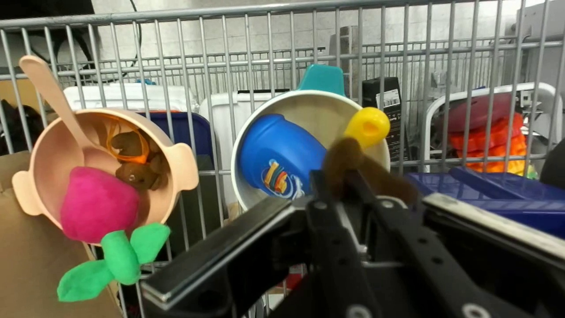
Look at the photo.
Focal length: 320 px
Depth check: which is nearer the camera, the surface at column 300, row 127 or the surface at column 26, row 94?
Answer: surface at column 300, row 127
Give me the range from the camera to the pink bowl at column 185, row 170. Answer in mm. Roughly is fine. Just the number.
Answer: 258
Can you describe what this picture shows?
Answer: A black gripper reaches over a metal wire rack where a pink bowl holds a magenta and green plush toy and a brown item, and a pale bowl holds a blue object, with other items below the rack.
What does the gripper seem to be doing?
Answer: Moving items in or out of a bowl
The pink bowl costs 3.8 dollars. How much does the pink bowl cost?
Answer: The pink bowl costs 3.8 dollars.
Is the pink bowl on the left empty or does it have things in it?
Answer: The pink bowl has things in it.
